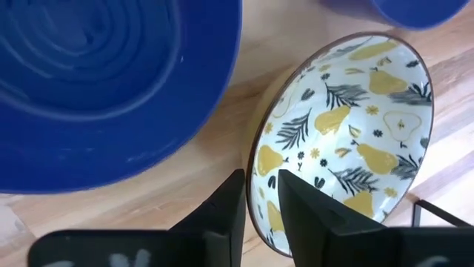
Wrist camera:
fingertips → the patterned bowl at (348,126) (cm) = 8.2
